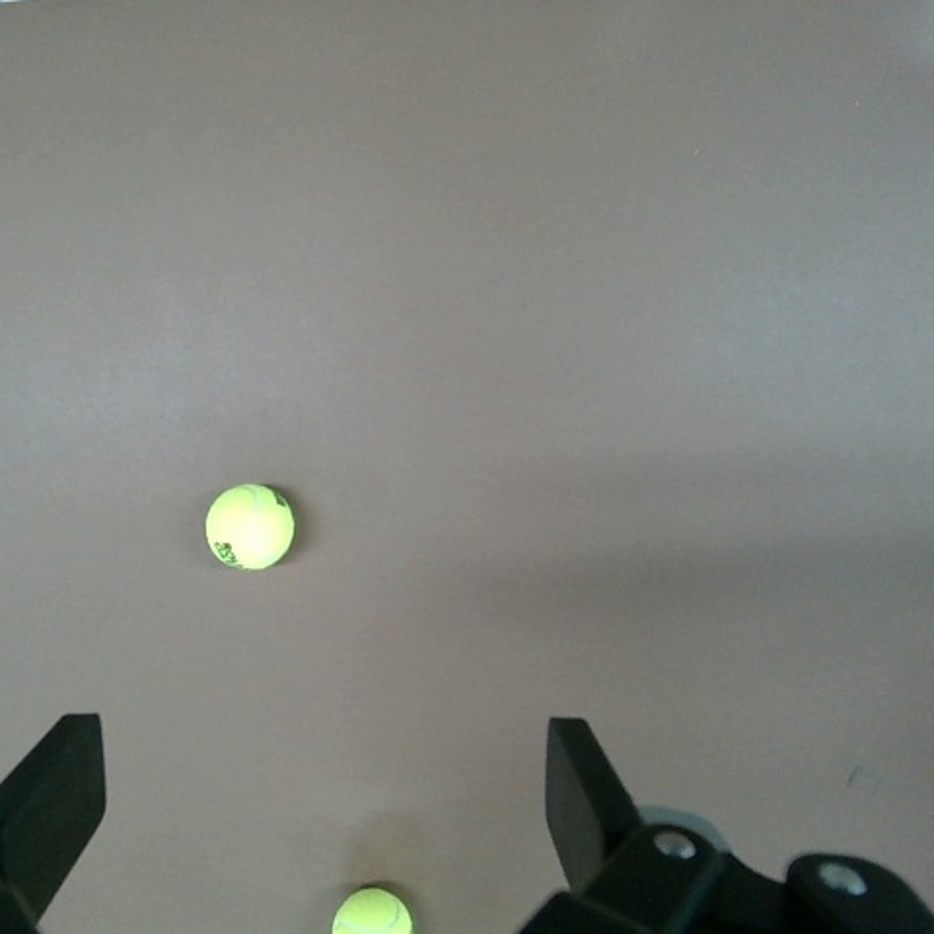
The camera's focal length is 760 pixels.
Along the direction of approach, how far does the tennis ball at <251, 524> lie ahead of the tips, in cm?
41.3

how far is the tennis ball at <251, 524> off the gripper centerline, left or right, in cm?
left by 8.2

